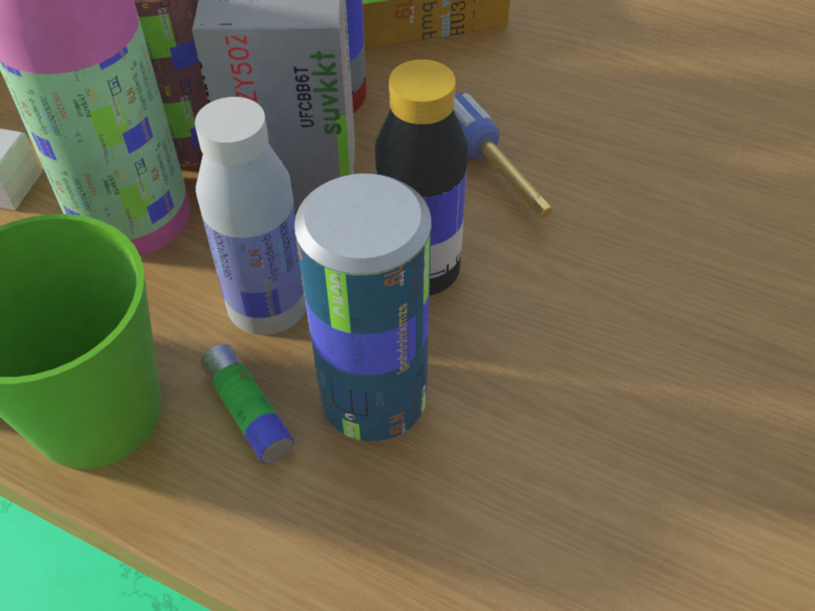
Question: Estimate depth: the box at <286, 79>. Measure in centimeters. Leave out the unit.
Answer: 45.3

Question: Depth of the bottle at <249, 217> from the viewer? Measure in centimeters. Leave out the unit.
Answer: 40.4

Question: Work out how far the battery at <247, 403> is from the screwdriver at <485, 147>. Measure in centimeters. Leave out the unit.
Answer: 22.0

Question: From this vantage point, how far off is the screwdriver at <485, 147>? Measure in centimeters. Leave out the unit.
Answer: 53.9

Question: Tell me the distance from the camera to the battery at <247, 403>. Measure in centimeters. Leave out the unit.
Answer: 42.6

